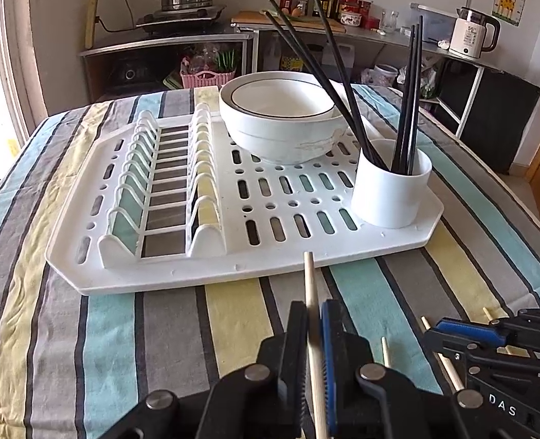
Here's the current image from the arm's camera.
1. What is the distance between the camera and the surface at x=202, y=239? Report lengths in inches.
9.4 in
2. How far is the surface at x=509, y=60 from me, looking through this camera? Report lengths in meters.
1.364 m
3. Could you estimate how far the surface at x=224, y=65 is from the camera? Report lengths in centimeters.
115.7 cm
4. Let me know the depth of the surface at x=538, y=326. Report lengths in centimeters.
14.3 cm
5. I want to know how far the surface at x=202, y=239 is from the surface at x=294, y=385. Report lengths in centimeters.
17.8 cm
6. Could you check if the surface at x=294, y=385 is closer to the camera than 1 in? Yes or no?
No
